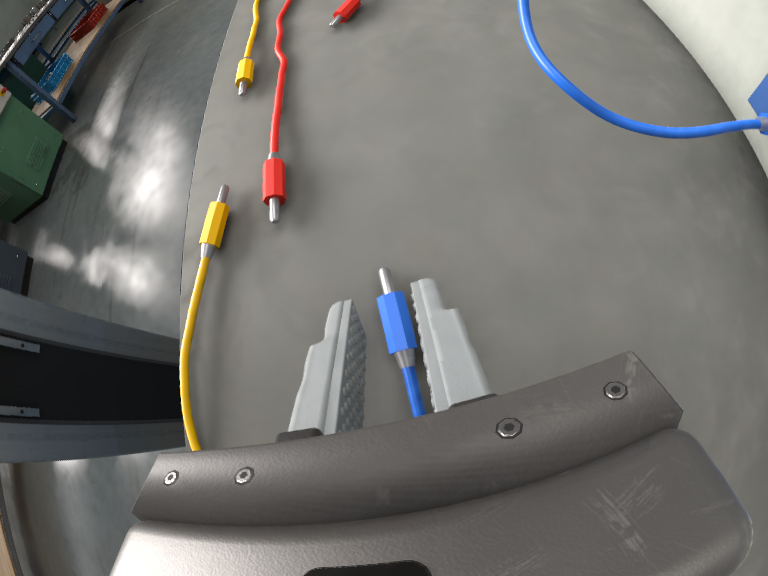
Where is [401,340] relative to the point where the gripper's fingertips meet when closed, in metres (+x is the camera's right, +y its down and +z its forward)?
(0.007, 0.015, 0.012)

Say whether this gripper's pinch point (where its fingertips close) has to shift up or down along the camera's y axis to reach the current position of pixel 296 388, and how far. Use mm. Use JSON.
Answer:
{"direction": "down", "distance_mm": 44}

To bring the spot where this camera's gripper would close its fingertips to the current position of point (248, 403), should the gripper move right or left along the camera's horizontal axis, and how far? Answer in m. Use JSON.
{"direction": "left", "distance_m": 0.077}

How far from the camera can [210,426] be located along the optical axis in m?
0.183

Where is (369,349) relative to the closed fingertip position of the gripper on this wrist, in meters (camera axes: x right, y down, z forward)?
(-0.009, 0.022, 0.027)

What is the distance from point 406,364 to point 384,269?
0.048 m

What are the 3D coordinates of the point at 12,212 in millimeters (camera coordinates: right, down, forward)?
(-2713, -551, 1570)

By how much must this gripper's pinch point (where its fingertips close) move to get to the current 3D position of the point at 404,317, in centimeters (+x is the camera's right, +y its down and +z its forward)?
(0.8, 0.4, 1.7)

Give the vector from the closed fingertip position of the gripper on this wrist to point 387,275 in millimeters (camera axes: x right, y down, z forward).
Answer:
(0, -16, 26)

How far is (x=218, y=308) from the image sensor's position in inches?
7.95

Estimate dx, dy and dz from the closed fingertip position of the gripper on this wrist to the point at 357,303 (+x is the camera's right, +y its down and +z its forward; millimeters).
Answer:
(-15, -1, 35)

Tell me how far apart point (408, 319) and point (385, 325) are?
0.011 metres

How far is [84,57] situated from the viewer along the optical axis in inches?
71.01

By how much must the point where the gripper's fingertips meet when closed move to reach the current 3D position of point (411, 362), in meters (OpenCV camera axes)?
(0.011, 0.025, 0.012)

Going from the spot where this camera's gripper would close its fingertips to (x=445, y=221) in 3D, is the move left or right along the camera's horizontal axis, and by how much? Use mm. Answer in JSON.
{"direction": "right", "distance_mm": 32}

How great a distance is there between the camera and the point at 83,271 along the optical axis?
1.347 meters

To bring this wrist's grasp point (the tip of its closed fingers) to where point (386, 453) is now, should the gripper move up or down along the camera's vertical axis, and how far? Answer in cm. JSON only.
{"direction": "down", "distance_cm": 1.9}

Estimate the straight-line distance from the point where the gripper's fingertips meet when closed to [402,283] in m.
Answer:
0.036

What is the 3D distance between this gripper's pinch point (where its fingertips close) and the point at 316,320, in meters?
0.053

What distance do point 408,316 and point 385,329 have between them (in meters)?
0.013
